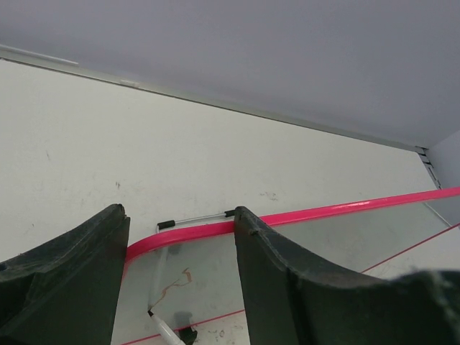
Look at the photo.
The scene depth at the whiteboard near x=31, y=145 is 0.49 m.
The horizontal offset in the image from the tool tip to the whiteboard near x=31, y=145 is 0.25 m to the left.
